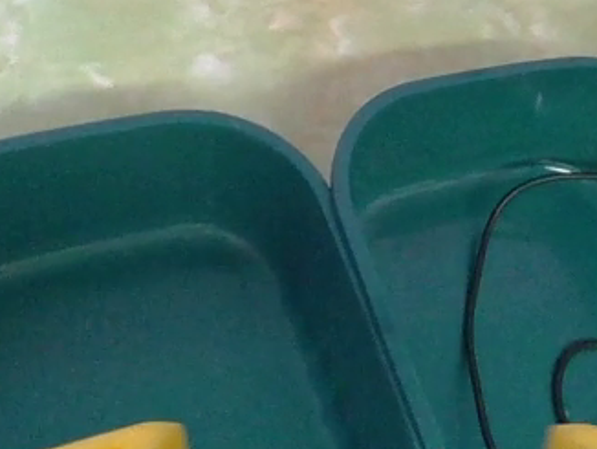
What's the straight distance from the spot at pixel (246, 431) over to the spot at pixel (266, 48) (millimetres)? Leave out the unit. 184
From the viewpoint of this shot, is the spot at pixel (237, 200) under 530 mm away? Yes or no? Yes
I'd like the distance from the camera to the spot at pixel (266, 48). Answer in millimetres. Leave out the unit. 353
